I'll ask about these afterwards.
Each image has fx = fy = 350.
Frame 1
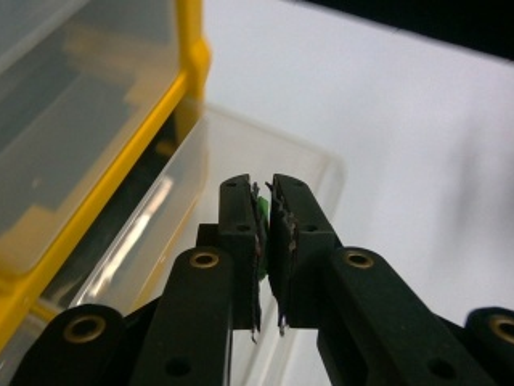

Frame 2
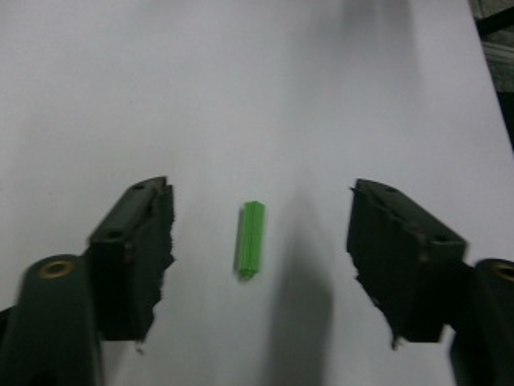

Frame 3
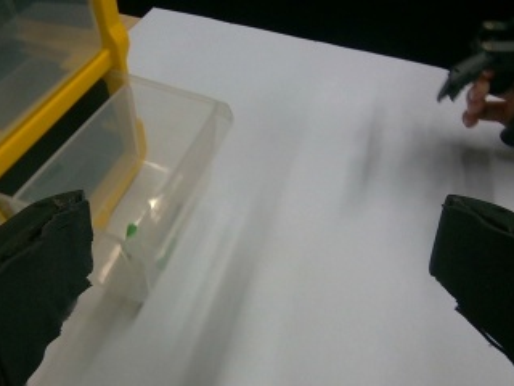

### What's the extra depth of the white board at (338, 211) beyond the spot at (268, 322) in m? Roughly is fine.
0.07 m

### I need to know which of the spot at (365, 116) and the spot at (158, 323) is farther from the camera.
the spot at (365, 116)

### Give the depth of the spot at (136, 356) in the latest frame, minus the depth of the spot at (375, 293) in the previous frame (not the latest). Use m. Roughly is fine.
0.13 m

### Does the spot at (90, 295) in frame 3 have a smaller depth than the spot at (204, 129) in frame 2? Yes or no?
no

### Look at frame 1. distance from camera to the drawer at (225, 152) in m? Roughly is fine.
0.21 m

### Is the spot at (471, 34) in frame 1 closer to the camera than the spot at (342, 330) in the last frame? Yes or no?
no

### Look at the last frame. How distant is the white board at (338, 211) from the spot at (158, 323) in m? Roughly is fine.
0.18 m

